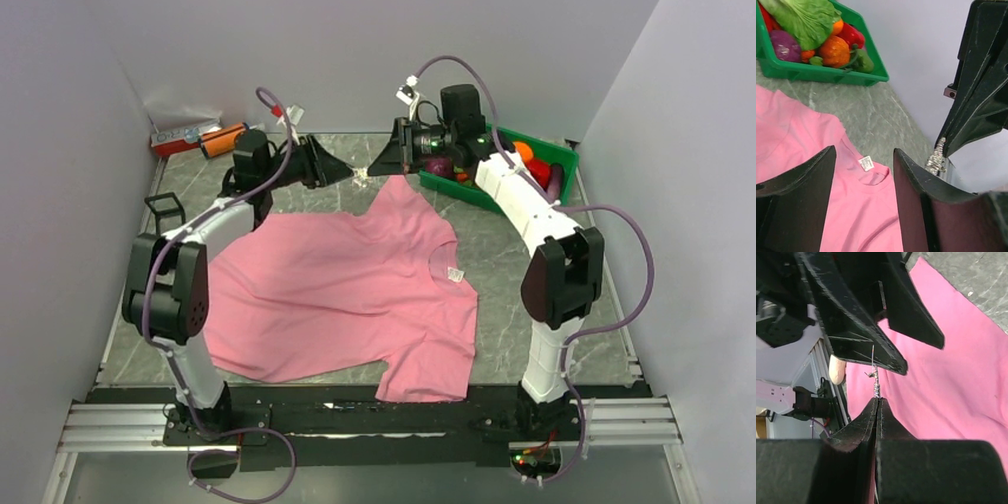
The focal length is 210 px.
**Which way is the brooch @ (935, 157), left or right of the gripper jaws?**
right

